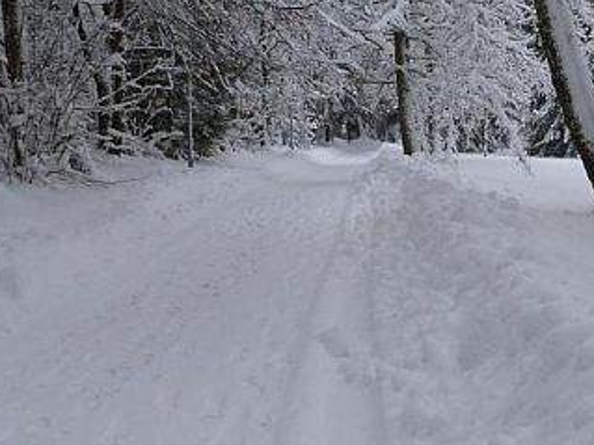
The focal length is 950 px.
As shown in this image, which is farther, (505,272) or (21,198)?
(21,198)

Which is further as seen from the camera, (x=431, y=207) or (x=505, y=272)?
(x=431, y=207)

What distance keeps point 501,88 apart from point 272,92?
21.7ft

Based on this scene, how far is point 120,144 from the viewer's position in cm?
2438

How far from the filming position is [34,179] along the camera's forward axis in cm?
1636

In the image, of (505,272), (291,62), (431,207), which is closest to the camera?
(505,272)

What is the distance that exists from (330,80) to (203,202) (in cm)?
338

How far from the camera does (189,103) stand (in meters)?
23.8

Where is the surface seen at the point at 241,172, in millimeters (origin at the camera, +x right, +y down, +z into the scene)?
(-1500, -1403, 26765)

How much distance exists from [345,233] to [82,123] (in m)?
6.38

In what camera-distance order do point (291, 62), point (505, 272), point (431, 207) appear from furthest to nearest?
point (291, 62)
point (431, 207)
point (505, 272)

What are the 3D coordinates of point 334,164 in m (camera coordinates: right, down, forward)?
(1.55, -2.37, 38.95)

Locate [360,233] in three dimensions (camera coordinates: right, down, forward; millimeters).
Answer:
(880, 152, 13119)

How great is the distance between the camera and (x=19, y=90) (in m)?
15.6

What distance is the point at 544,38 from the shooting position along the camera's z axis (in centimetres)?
1184

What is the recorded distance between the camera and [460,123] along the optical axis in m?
29.2

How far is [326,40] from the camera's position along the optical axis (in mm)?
15009

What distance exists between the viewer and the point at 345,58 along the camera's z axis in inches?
645

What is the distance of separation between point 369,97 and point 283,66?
69.1ft

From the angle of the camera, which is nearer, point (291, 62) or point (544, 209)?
point (544, 209)

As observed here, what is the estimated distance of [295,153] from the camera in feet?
158

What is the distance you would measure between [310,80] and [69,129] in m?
4.18

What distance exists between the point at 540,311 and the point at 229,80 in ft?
30.5
